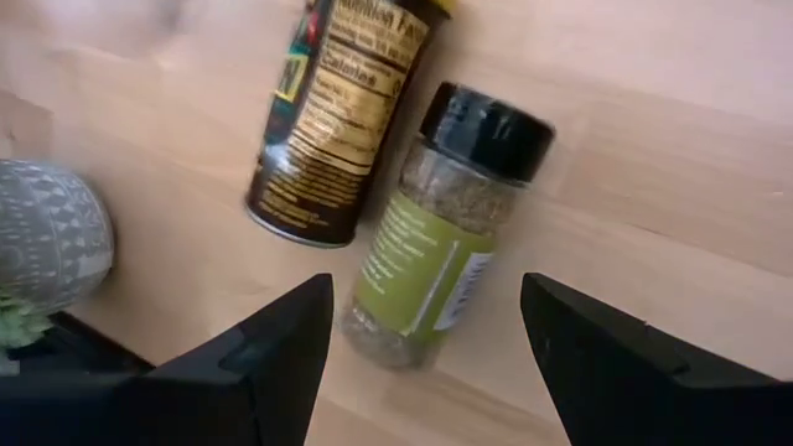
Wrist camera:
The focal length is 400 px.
<question>Should the end effector go left or right so it's aligned with the black lid?</question>
<answer>Right</answer>
<question>If we only count the gripper's forward direction, how far is the black lid from the fingertips (inches)?</question>
<answer>Roughly 1.4 inches</answer>
<question>How far above or below the gripper's pointing line does the black lid sit in the in-hand camera (inches)?</question>
<answer>Up: 1.5 inches</answer>
